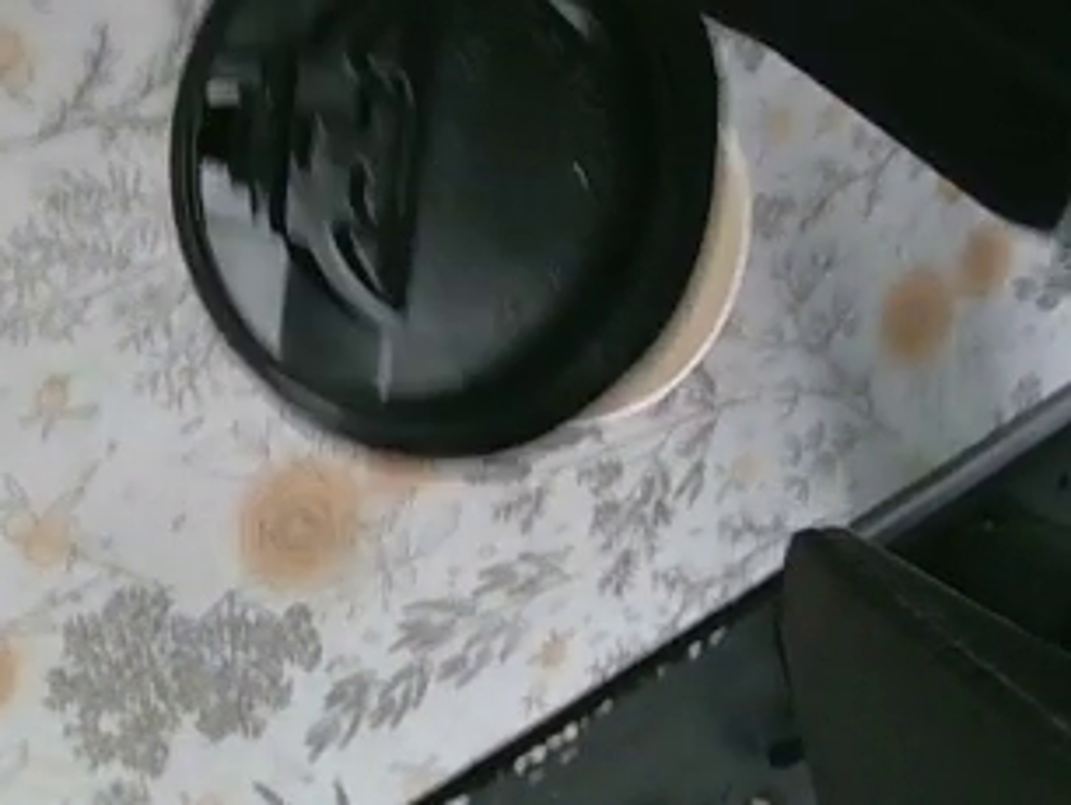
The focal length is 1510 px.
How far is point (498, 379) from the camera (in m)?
0.231
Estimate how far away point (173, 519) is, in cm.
43.8
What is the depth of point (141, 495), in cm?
43.2
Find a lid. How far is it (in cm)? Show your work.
Location: (442, 131)
Endpoints: (208, 307), (673, 2)
Size in the image = √((673 - 208)² + (307 - 2)²) = 556 px
Physical size ≈ 8.3 cm
Distance from the camera = focal length × physical size / size in the image = 1510 × 8.3 / 556 = 22.5 cm
